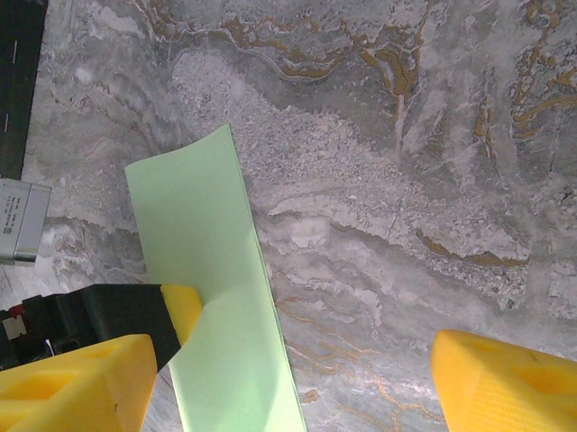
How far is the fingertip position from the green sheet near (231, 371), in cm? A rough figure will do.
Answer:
It's 15 centimetres.
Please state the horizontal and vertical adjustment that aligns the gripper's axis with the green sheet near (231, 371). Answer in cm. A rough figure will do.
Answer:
Move 4 centimetres to the left and 12 centimetres down.
